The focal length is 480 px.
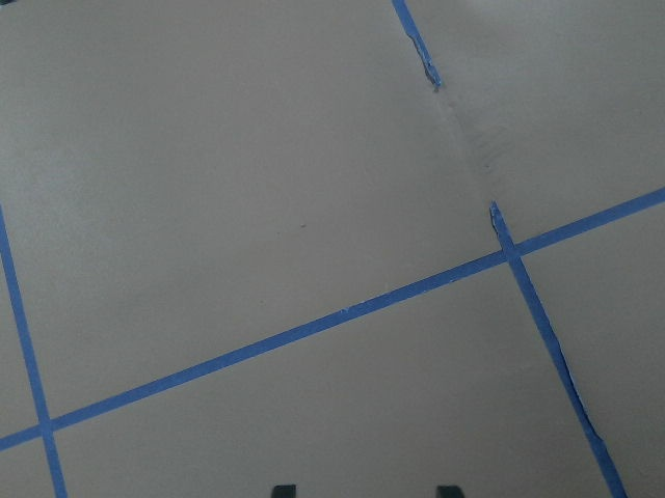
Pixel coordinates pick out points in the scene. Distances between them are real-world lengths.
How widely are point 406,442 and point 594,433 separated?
0.437ft

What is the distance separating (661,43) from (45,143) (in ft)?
1.755

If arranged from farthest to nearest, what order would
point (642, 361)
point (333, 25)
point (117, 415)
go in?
point (333, 25) → point (117, 415) → point (642, 361)

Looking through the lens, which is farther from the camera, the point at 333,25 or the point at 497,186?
the point at 333,25

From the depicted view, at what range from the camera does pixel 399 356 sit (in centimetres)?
37.1

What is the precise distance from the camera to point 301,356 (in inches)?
15.02

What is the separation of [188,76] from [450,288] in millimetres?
296

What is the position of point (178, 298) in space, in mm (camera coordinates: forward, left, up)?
(404, 129, -39)

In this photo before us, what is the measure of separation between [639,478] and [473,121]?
0.288 meters

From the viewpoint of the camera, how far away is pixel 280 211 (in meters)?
0.403

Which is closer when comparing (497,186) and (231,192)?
(497,186)

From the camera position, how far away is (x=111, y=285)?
1.358 feet

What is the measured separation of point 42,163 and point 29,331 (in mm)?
153

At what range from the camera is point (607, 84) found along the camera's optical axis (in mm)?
381

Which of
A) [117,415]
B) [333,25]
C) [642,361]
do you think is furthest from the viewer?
[333,25]

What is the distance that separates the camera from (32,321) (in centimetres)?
41.9

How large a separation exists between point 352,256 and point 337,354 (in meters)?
0.078

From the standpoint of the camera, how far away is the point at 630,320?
35.2 centimetres

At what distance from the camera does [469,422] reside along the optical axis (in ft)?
1.169

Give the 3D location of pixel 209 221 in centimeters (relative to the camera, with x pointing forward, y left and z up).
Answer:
(41.1, 10.5, 2.6)

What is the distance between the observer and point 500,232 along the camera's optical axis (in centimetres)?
37.5

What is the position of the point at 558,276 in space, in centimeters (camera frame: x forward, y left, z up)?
(36.3, -16.9, -1.9)

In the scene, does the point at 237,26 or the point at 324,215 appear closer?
the point at 324,215
